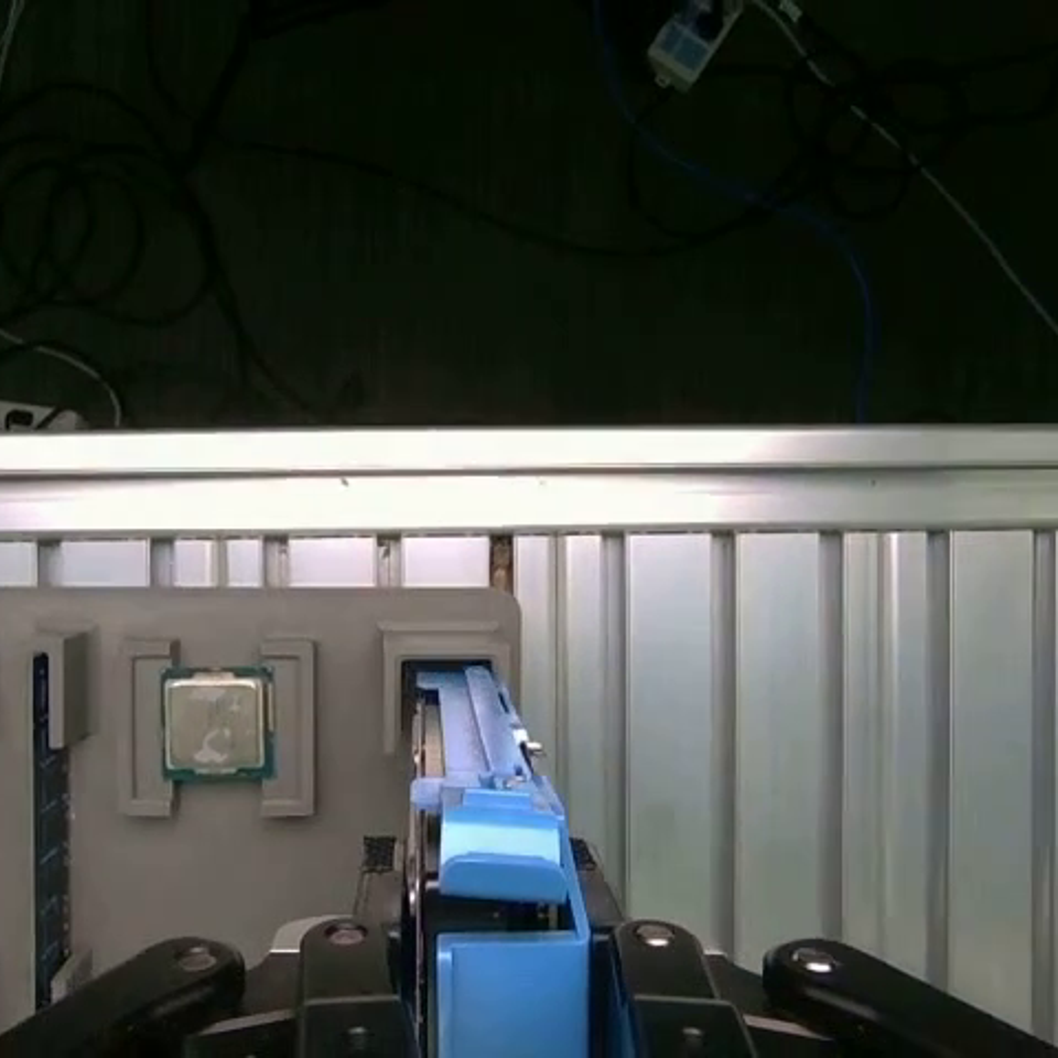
**Question:** Starting at the camera, which would the arm touch after the longer straight move, the processor chip at (219, 724) or the disk? Format: JSON
**Answer:** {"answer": "the processor chip"}

**Question:** If this photo were cut into a left photo and a right photo, which one, left or right, would the processor chip at (219, 724) mostly fit into? Format: JSON
**Answer:** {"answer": "left"}

**Question:** Is the claim 'the disk is nearer the camera than the processor chip at (219, 724)' true? Format: JSON
**Answer:** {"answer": "yes"}

**Question:** After an up-down flip of the picture, where would the disk sit relative to the processor chip at (219, 724): right or left? Format: JSON
**Answer:** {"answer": "right"}

**Question:** Which direction of camera yaw, left or right, would take the grey holder plate at (318, 858) farther from the middle of the image? Format: JSON
**Answer:** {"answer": "right"}

